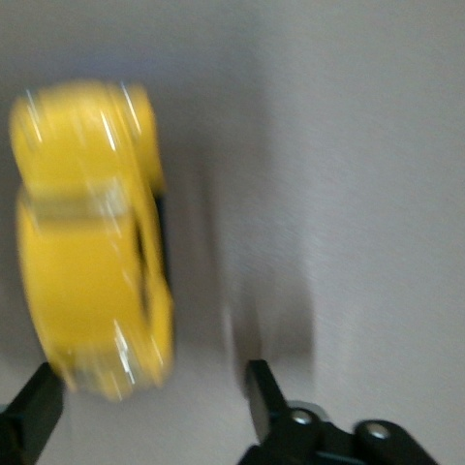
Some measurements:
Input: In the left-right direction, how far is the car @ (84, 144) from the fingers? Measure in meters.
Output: Left 0.016 meters.
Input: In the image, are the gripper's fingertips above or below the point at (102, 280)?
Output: Below.
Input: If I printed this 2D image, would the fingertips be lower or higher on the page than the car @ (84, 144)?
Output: Lower.
